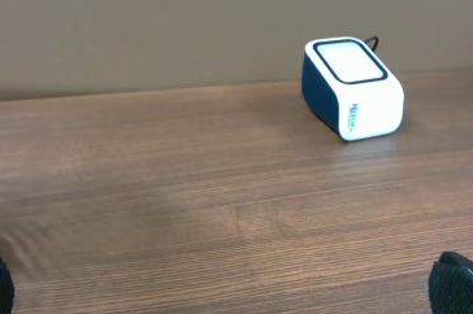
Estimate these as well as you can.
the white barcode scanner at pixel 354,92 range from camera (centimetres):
48
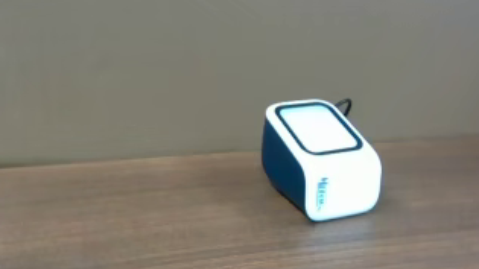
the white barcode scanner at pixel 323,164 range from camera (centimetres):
48
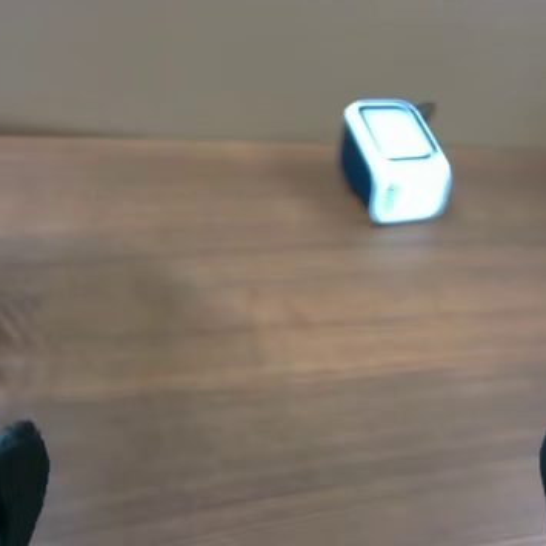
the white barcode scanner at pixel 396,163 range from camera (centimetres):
51
